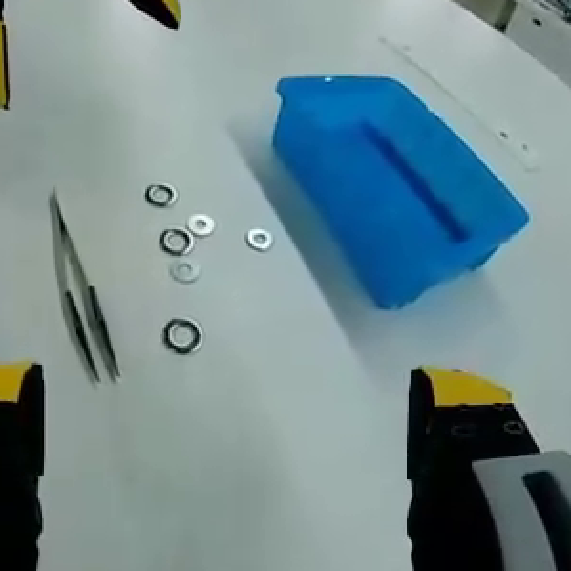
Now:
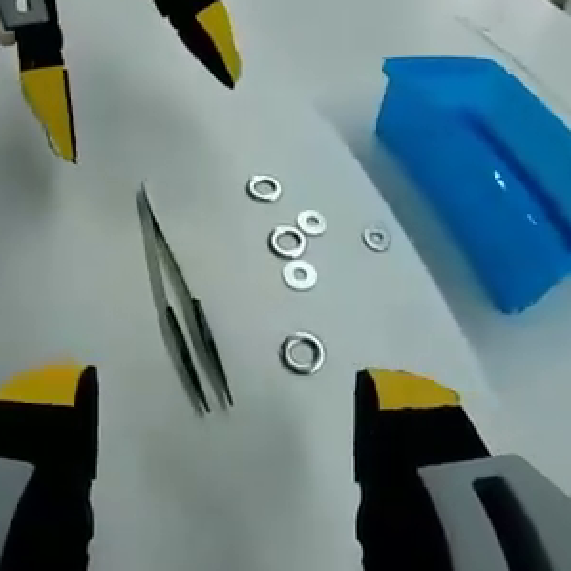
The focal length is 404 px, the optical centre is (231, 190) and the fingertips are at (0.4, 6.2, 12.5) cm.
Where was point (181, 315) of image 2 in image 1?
[79, 299]
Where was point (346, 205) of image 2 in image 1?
[235, 210]
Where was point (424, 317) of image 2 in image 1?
[302, 310]
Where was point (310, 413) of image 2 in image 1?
[189, 388]
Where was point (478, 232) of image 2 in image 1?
[357, 234]
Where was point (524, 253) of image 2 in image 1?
[406, 254]
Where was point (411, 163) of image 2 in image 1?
[302, 173]
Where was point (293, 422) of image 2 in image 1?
[173, 395]
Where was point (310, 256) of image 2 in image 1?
[196, 253]
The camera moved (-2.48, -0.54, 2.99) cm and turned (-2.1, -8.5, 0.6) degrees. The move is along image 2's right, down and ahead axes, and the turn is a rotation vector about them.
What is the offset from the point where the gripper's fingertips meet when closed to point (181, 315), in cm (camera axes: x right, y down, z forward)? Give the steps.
Same point in image 1: (79, 299)
Lens distortion: too large to triangulate
Depth ≈ 17.1 cm
Right of the camera ≈ -2.2 cm
Down from the camera ≈ 5.5 cm
Offset = (right, down, depth) − fingertips = (-2.2, 5.5, 17.1) − (0.4, 6.2, 12.5) = (-2.6, -0.7, 4.6) cm
If I closed now, would that point be between the fingertips? no
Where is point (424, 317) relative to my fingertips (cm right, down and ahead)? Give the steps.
Same point in image 1: (302, 310)
Lens distortion: too large to triangulate
Depth ≈ 17.3 cm
Right of the camera ≈ 9.4 cm
Down from the camera ≈ 6.2 cm
Offset = (right, down, depth) − fingertips = (9.4, 6.2, 17.3) − (0.4, 6.2, 12.5) = (9.0, 0.0, 4.8) cm
If I closed now, would that point be between the fingertips? no
